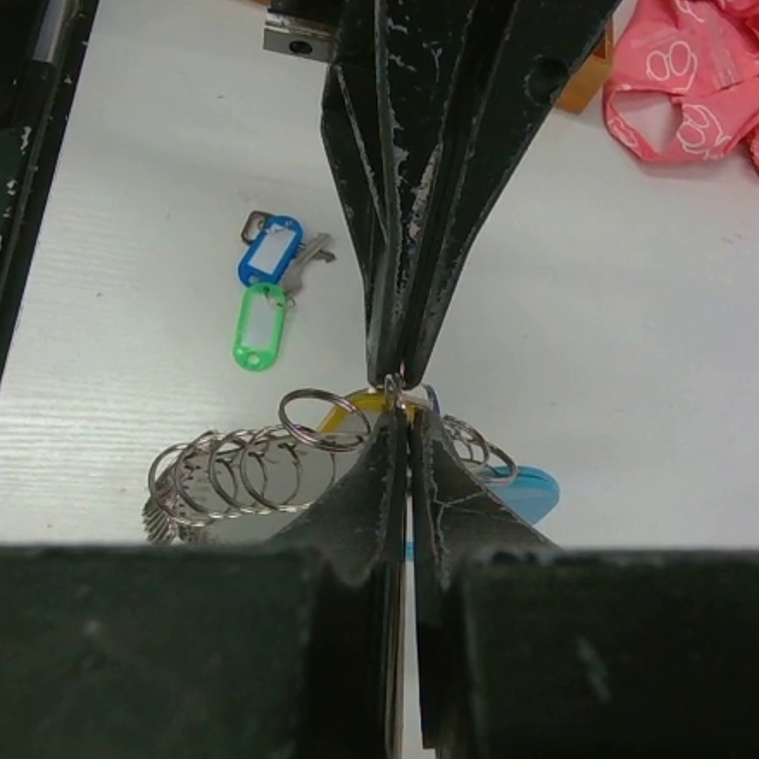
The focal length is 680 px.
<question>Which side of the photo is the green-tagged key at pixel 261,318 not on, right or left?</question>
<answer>Right.</answer>
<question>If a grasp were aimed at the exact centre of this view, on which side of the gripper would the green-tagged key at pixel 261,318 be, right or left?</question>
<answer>Left.</answer>
